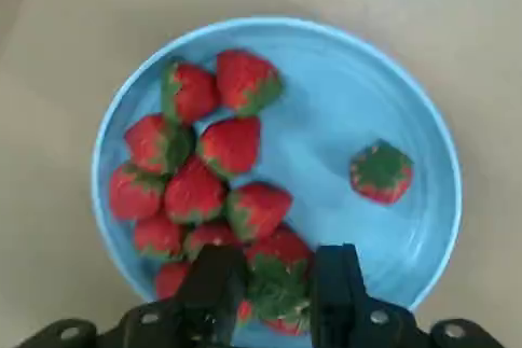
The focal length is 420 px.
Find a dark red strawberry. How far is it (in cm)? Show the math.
Location: (228, 144)
Edge pixels: (196, 148), (258, 148)
Span in the image = 258 - 196 = 62 px
Actual span ≈ 3.1 cm
Distance = focal length · actual span / span in the image = 420 · 3.1 / 62 = 21.0 cm
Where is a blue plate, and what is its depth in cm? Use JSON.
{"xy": [412, 226], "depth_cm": 24.0}
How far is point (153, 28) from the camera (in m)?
0.226
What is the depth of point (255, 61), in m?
0.205
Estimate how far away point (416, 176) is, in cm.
23.2
